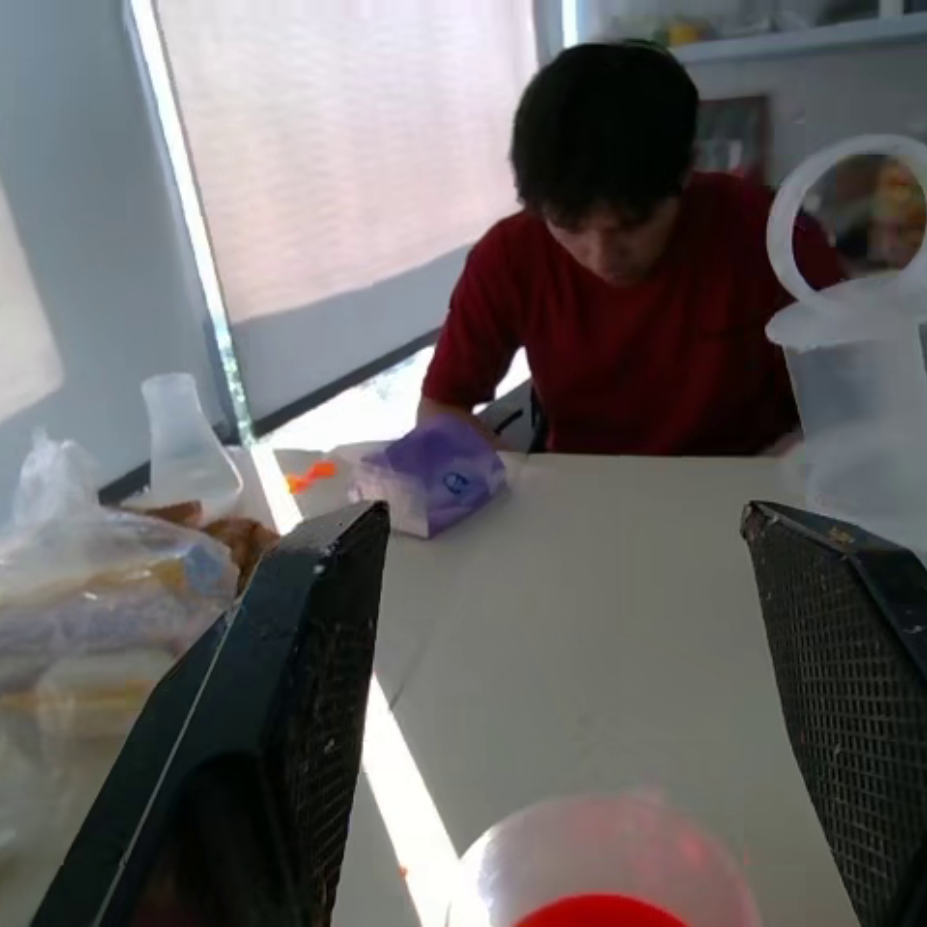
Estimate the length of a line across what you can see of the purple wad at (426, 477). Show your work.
True size ≈ 9.1 cm
Edges: (402, 436), (453, 523)
Apparent size = sqrt((453 - 402)^2 + (523 - 436)^2) = 101 px
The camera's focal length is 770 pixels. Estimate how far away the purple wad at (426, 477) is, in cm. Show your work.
Depth = focal length * true size / apparent size = 770 * 9.1 / 101 = 69.4 cm
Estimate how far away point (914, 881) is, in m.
0.064
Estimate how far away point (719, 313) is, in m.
0.936
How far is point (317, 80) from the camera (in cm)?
124.2
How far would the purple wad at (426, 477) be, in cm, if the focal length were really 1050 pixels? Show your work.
Depth = focal length * true size / apparent size = 1050 * 9.1 / 101 = 94.6 cm
